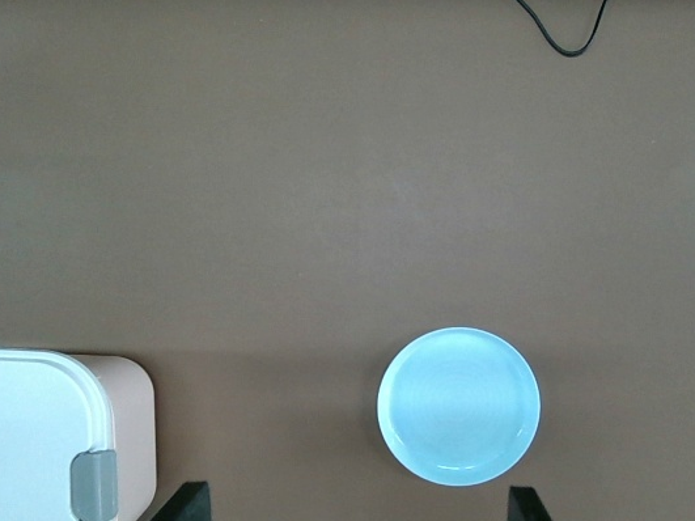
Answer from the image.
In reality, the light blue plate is 18.6 centimeters wide.
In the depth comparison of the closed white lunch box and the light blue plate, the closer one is the closed white lunch box.
